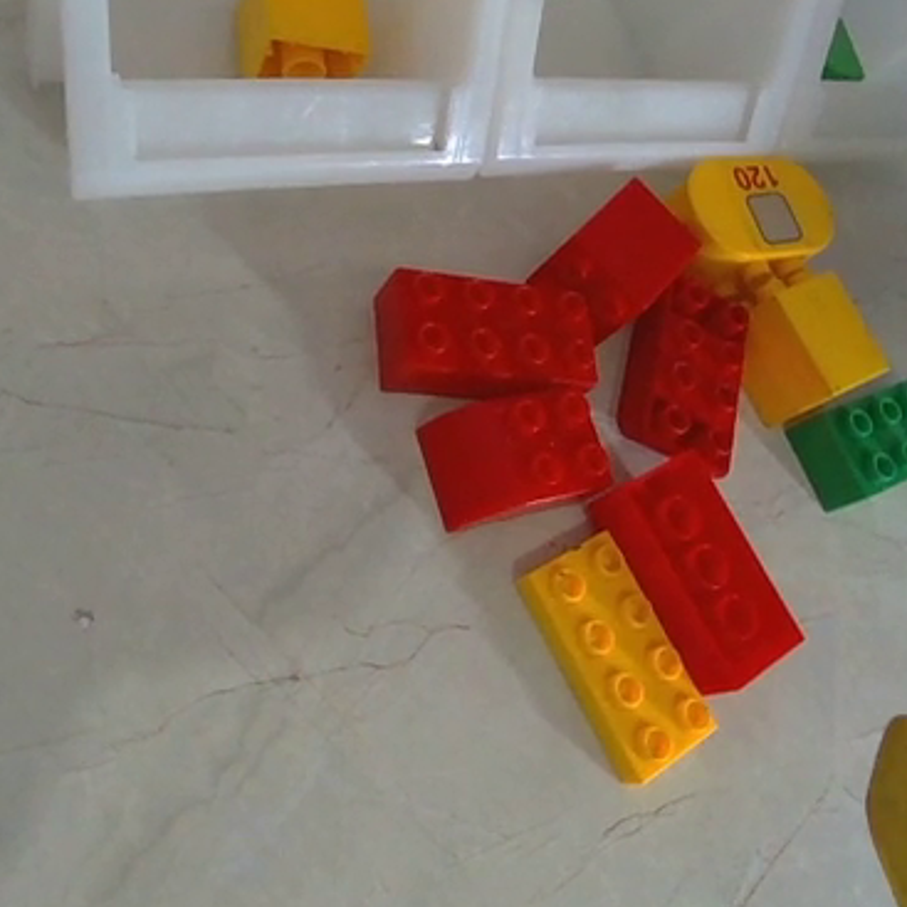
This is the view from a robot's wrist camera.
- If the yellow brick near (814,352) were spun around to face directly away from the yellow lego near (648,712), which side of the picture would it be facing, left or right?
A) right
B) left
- A
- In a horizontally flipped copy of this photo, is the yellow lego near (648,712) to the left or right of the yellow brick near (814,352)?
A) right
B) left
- A
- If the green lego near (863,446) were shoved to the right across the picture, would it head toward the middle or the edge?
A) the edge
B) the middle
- A
